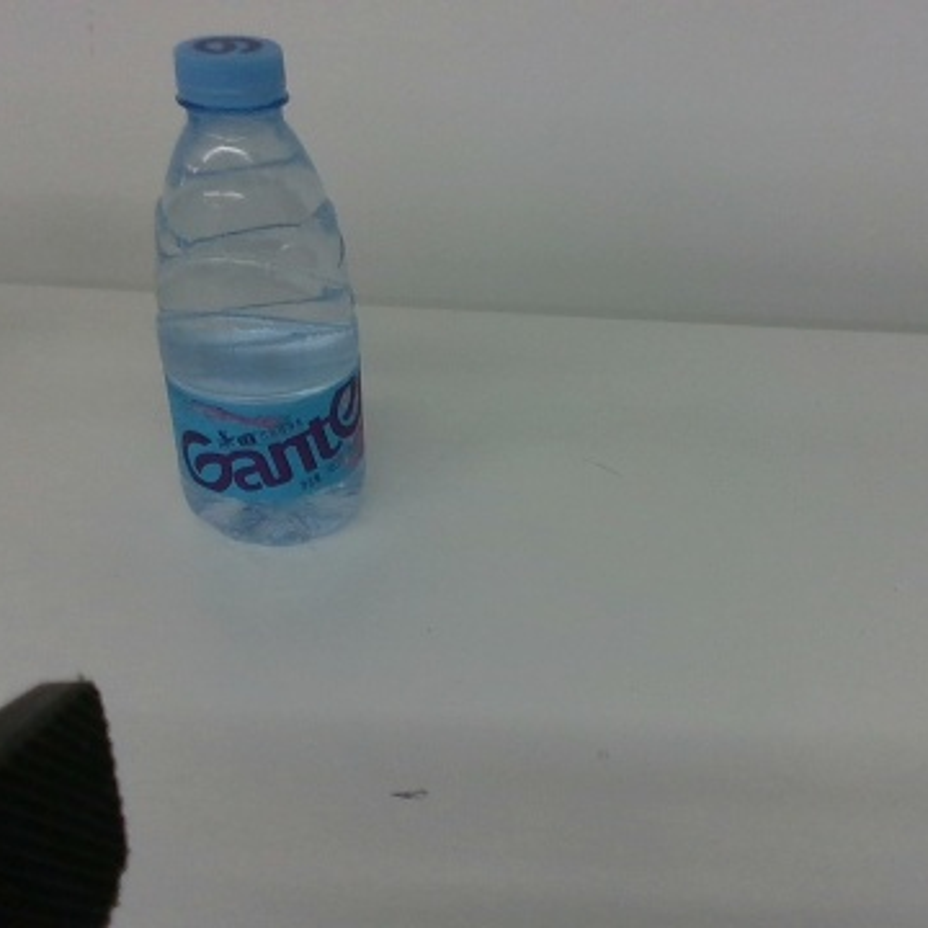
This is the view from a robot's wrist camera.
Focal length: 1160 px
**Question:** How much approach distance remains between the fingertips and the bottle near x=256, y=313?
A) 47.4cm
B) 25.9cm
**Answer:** B

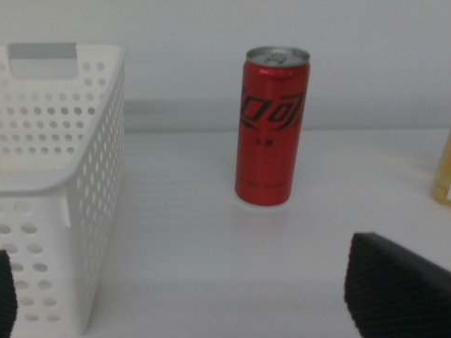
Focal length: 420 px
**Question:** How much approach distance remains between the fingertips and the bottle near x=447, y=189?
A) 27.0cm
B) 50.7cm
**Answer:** A

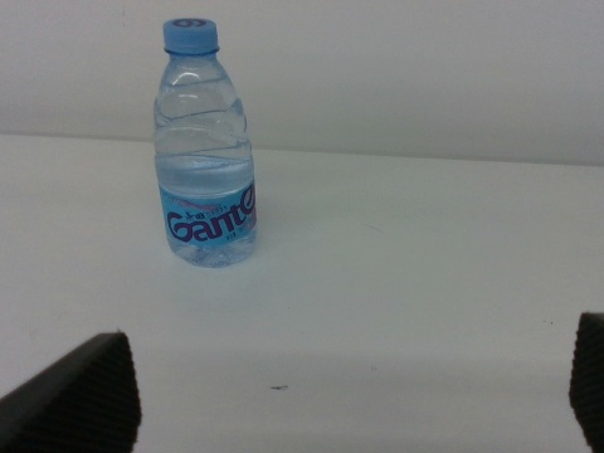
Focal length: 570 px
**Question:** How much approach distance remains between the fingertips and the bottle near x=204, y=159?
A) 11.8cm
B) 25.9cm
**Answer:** B

